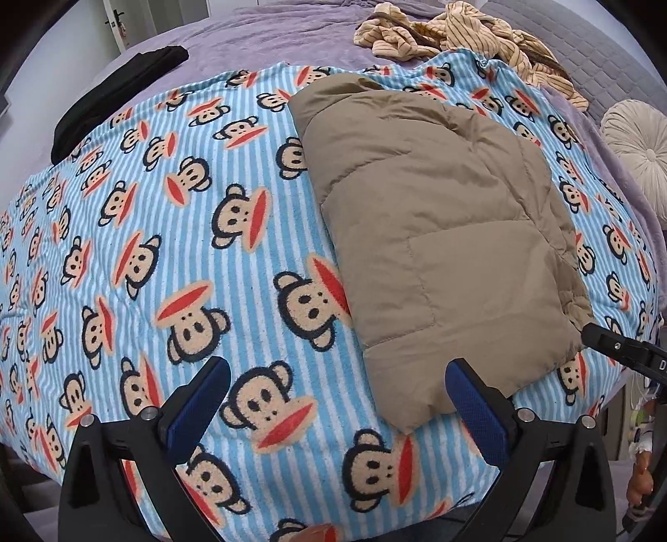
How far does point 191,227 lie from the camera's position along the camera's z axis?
256 millimetres

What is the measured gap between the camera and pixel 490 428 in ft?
0.21

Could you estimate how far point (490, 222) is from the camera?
160 mm

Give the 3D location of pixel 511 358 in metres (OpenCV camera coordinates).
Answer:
(0.113, 0.047, 0.133)

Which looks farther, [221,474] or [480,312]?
[221,474]

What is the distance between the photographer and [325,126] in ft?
0.69

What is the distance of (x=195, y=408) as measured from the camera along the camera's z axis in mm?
72

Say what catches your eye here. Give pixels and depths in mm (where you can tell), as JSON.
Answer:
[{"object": "round cream cushion", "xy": [642, 154]}, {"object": "purple quilted bedspread", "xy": [291, 33]}, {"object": "blue-striped monkey-print blanket", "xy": [166, 217], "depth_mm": 258}]

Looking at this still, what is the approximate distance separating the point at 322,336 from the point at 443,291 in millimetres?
119

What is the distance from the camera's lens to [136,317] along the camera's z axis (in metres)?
0.21

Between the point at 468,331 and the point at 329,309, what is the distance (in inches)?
5.12

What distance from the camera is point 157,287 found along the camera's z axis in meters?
0.23

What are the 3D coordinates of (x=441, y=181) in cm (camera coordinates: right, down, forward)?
(7.7, -7.6, 16.7)

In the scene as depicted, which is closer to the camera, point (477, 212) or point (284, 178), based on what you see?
point (477, 212)

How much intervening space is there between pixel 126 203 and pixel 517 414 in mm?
441

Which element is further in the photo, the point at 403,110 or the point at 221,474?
the point at 403,110

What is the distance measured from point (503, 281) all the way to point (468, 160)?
0.338ft

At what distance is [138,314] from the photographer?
0.706ft
